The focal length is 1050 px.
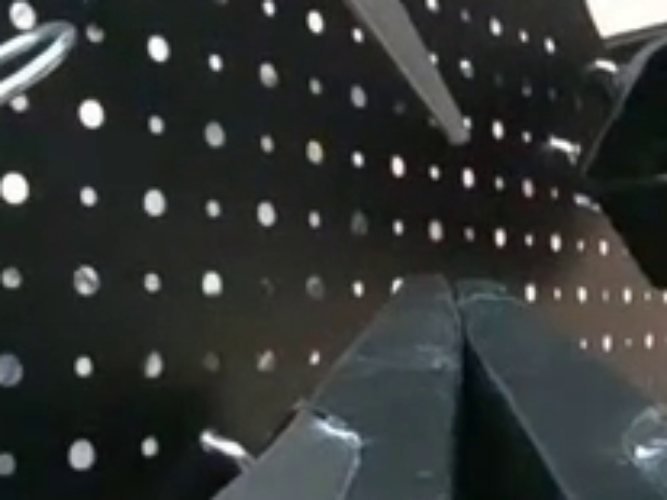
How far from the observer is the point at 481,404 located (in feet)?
0.290

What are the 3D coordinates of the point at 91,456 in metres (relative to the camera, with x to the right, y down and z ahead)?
(-0.049, 0.042, 0.219)

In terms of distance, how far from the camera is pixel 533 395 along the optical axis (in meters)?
0.079

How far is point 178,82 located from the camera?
24.3 cm

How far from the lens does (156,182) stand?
0.236 m

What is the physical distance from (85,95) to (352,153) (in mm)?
83

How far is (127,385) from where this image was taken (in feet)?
0.742

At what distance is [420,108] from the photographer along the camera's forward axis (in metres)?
0.306

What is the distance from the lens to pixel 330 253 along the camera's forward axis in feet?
0.895

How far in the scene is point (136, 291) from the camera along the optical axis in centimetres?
22.9

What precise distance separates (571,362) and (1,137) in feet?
0.515

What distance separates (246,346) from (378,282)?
50 millimetres

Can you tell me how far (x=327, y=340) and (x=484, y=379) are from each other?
0.173m

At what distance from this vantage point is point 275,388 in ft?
0.830

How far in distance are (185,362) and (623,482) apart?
0.586ft

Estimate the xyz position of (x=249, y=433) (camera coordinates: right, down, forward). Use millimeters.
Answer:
(-19, 42, 247)

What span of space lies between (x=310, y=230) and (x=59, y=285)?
0.074m

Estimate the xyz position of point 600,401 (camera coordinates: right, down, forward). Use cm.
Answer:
(1.9, 1.1, 7.6)
